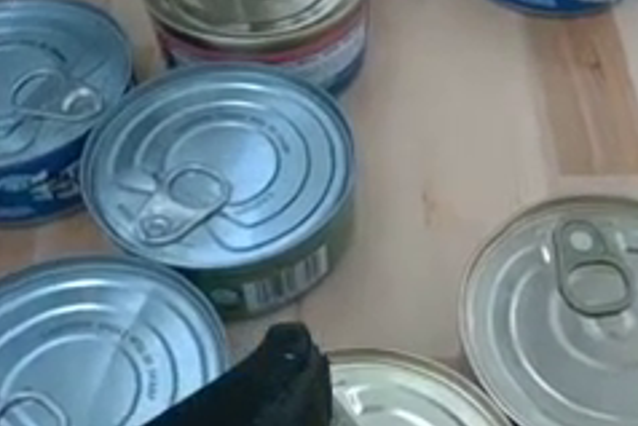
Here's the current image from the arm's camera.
Would a gripper starting at the left edge of the image have more or less risk of hitting the pale-lidded tin at (79, 346) than one at the right edge?
Answer: More
A card covers exactly one half of the image, right or left. Which half must it be if the part of the green-labelled tin at (221, 154) is hidden?
Answer: Left
